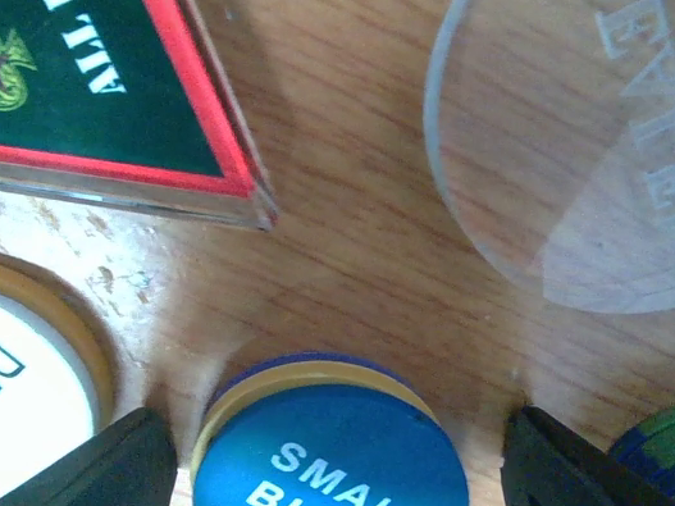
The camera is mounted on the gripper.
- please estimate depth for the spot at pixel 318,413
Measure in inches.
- 3.2 in
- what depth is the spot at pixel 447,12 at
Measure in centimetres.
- 6.9 cm
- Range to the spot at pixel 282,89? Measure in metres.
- 0.073 m
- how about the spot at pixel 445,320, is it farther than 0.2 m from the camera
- no
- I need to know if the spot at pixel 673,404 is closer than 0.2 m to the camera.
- yes
